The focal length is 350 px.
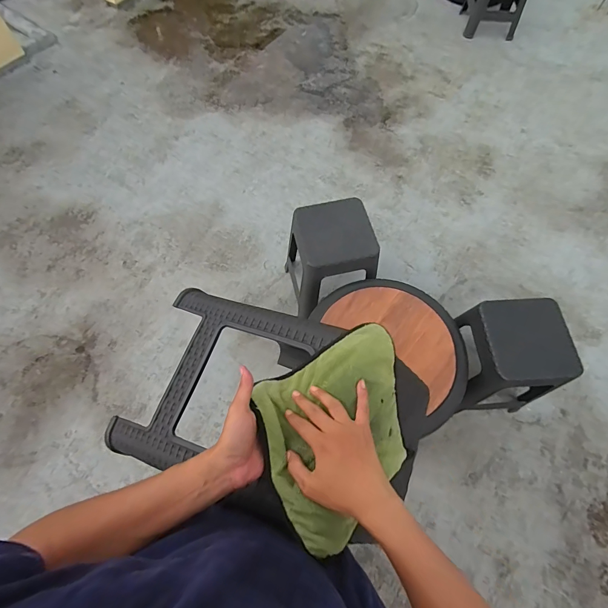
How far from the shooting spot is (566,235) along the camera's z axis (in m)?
1.854

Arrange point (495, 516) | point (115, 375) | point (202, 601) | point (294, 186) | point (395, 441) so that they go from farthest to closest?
point (294, 186) > point (115, 375) > point (495, 516) > point (395, 441) > point (202, 601)

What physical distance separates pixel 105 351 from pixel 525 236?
7.044 feet

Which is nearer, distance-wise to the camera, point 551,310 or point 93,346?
point 551,310

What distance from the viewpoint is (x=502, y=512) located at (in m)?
1.354

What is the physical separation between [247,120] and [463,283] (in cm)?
162.4

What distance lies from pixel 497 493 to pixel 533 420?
335 mm

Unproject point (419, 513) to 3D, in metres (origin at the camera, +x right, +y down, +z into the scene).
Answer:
(0.440, 0.801, 1.342)

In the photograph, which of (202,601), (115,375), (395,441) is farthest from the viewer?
(115,375)

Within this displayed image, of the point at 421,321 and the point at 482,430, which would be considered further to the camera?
the point at 482,430

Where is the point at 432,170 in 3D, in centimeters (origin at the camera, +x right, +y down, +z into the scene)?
(75.3, -78.1, 205.6)

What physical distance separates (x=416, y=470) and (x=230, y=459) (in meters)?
1.228

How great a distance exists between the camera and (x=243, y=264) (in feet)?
5.788

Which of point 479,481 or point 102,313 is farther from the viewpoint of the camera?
point 102,313

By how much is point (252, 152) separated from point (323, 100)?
2.202ft

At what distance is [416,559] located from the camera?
373 millimetres

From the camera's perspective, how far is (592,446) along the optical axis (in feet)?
4.689

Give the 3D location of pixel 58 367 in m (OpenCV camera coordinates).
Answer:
(-1.068, 0.278, 1.528)

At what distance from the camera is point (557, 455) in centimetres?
141.1

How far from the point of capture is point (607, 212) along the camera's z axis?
1894 millimetres

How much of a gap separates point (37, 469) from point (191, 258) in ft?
3.570

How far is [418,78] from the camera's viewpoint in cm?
241.4

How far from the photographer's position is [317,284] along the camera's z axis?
1348 mm
